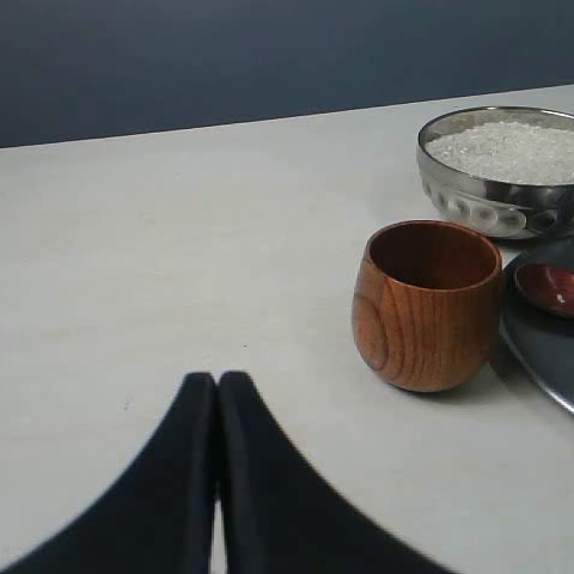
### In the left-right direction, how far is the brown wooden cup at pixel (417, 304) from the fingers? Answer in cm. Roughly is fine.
right: 10

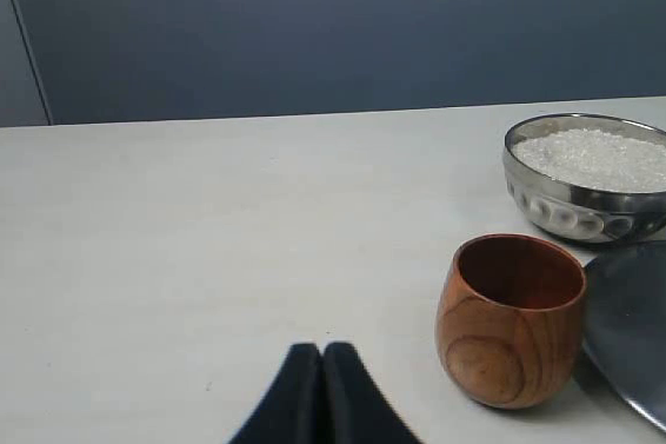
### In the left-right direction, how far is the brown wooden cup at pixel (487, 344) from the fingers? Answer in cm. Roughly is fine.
right: 8

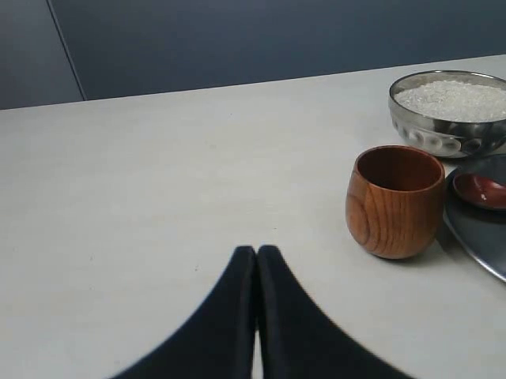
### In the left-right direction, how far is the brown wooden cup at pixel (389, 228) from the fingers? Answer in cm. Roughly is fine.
right: 10

